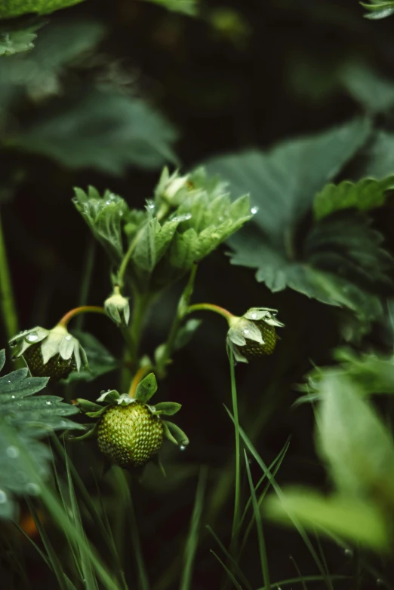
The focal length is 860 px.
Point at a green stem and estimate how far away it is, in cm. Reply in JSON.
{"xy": [238, 454], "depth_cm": 16.3}
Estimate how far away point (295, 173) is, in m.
0.241
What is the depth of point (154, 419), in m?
0.165
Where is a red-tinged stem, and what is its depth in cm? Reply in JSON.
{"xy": [80, 311], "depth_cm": 17.9}
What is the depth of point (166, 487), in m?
0.234
